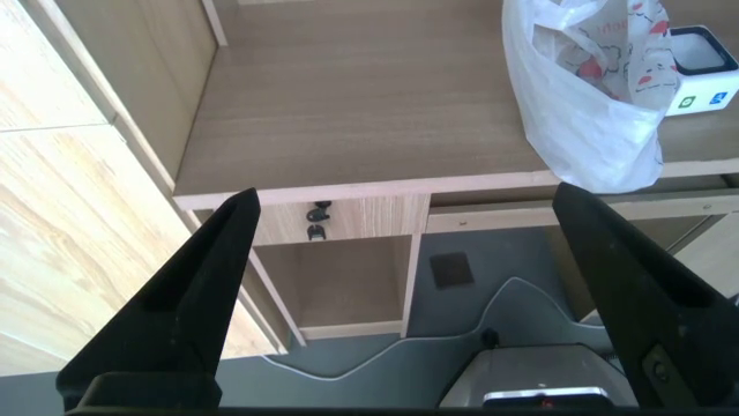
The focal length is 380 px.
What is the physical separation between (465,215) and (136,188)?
433mm

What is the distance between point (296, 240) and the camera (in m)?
0.56

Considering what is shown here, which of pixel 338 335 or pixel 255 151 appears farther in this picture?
pixel 338 335

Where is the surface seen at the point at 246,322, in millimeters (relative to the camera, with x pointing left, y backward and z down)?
(258, -790, 222)

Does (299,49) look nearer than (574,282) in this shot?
Yes

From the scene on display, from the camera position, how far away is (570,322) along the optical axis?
3.508ft

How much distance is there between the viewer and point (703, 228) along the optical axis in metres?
0.67

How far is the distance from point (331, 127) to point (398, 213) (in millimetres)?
151

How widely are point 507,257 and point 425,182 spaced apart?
83.3 cm

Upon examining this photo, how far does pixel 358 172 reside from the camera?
1.540ft

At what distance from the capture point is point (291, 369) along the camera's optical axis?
3.360 feet

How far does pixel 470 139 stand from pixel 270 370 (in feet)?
2.75

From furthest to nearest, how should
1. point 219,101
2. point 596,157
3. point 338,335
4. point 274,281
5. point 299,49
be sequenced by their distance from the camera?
1. point 338,335
2. point 274,281
3. point 299,49
4. point 219,101
5. point 596,157

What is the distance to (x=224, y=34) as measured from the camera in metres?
0.64

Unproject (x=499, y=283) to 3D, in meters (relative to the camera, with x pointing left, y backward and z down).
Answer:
(-0.393, -1.142, 0.201)

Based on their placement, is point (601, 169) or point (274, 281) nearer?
point (601, 169)

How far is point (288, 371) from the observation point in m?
1.02

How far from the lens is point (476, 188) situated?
479 millimetres

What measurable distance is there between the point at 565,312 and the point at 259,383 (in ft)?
2.89

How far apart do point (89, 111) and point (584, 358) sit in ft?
3.08

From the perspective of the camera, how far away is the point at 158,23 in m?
0.45

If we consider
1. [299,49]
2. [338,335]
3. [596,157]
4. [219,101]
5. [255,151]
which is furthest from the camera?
[338,335]

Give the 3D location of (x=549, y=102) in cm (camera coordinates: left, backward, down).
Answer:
(-20.8, -43.3, -13.3)
